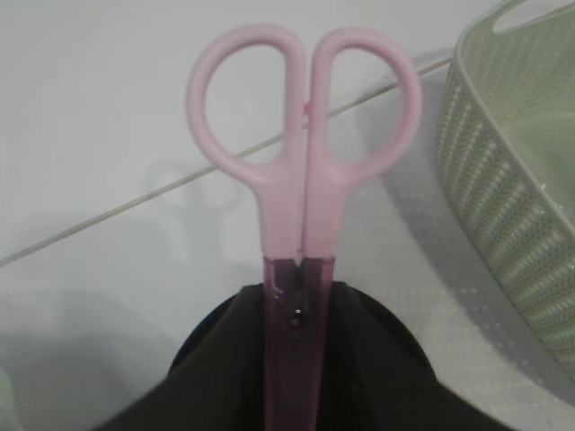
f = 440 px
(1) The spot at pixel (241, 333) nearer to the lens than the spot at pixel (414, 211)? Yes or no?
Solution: yes
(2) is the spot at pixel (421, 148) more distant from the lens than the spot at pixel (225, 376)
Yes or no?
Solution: yes
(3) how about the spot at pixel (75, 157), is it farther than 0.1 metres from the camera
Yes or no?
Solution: yes
